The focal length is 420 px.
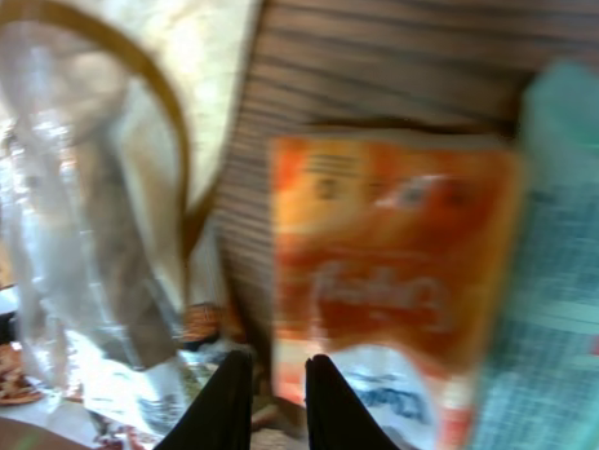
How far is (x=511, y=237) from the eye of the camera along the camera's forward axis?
83 millimetres

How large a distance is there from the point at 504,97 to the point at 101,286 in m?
0.12

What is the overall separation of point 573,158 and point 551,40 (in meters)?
0.03

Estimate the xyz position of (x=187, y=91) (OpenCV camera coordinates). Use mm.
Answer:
(-28, -33, 102)

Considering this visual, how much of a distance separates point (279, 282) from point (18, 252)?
0.08 m

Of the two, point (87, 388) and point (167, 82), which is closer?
point (167, 82)

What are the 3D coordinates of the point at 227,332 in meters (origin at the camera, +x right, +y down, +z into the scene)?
(-0.023, 0.035, 0.135)

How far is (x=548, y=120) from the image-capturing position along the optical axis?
0.255 feet

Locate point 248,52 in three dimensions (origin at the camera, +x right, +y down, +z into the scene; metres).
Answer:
(-0.014, -0.047, 0.114)

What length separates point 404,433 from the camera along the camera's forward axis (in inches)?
4.30

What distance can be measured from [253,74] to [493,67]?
0.06 metres

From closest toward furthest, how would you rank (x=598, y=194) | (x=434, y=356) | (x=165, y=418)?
(x=598, y=194) → (x=434, y=356) → (x=165, y=418)

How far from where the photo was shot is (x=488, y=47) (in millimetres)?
94

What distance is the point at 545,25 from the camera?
0.292 feet

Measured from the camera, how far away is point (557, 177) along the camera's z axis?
3.00 inches

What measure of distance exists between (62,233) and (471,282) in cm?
10.3

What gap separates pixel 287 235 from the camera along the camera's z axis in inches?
3.89

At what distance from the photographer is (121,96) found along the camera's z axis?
100mm

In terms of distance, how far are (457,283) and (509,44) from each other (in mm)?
53

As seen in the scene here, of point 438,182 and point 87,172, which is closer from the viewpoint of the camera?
point 438,182

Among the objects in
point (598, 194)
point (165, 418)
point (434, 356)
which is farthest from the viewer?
point (165, 418)

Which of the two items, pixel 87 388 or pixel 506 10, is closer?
pixel 506 10

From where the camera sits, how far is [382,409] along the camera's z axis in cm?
10.9
